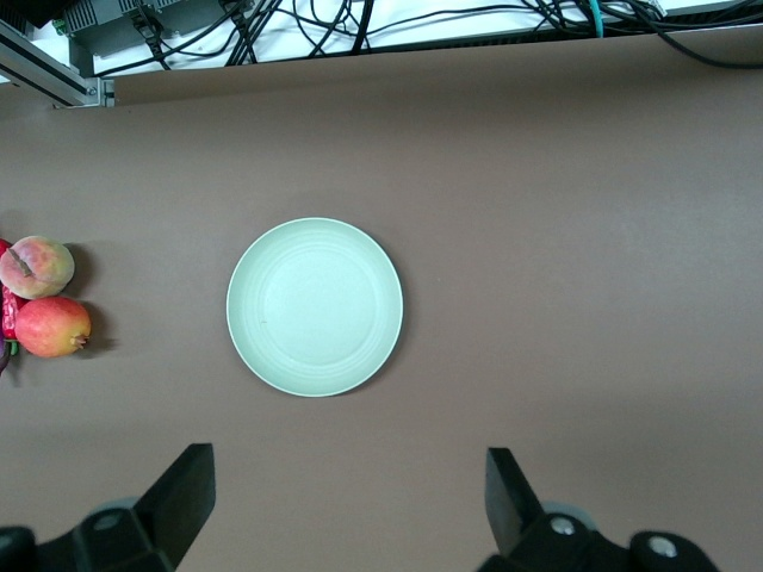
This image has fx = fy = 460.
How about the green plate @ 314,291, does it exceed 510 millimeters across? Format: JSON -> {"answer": false}
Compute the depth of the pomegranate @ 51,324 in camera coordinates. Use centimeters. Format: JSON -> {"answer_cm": 56.6}
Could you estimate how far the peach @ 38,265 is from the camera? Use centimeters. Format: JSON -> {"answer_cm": 57.2}
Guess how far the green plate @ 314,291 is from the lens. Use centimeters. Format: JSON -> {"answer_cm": 60.2}
